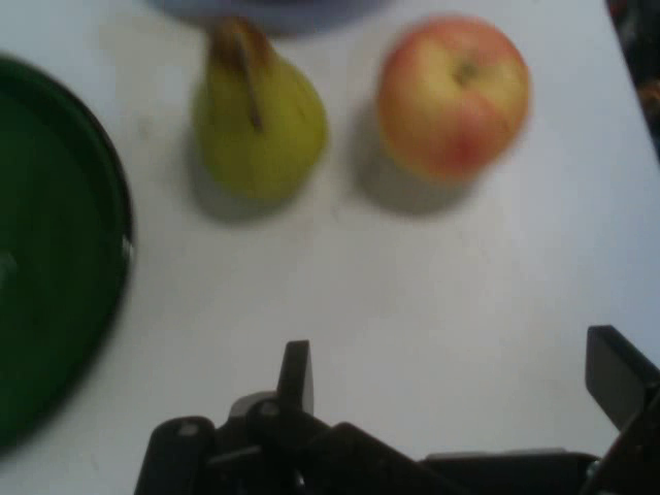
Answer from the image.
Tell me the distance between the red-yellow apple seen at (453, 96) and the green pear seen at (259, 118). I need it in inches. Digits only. 3.8
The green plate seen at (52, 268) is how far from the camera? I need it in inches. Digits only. 13.9
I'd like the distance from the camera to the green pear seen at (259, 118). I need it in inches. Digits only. 12.2
